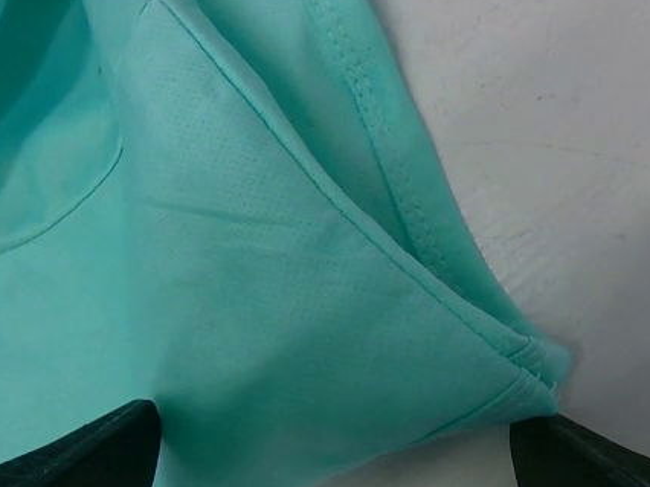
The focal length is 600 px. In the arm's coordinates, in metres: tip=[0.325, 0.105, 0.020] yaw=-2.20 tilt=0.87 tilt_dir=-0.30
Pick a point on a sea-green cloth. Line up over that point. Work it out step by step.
Sea-green cloth: at (157, 183)
Where the gripper would land: (323, 406)
Error right in the picture ~ -0.037 m
Error up in the picture ~ 0.054 m
Picture right, in the arm's axes = (cos(yaw), sin(yaw)) = (cos(-2.20), sin(-2.20)) = (-0.589, -0.808)
Picture up, in the arm's axes = (-sin(yaw), cos(yaw)) = (0.808, -0.589)
Move = error right * picture right + error up * picture up = -0.037 * (-0.589, -0.808) + 0.054 * (0.808, -0.589) = (0.065, -0.002) m
New position = tip + move = (0.325, 0.105) + (0.065, -0.002) = (0.390, 0.103) m
Length of the move = sqrt(0.065**2 + (-0.002)**2) = 0.065 m
Lined up to begin with (within 0.02 m)? 0.065 >= 0.02, so no
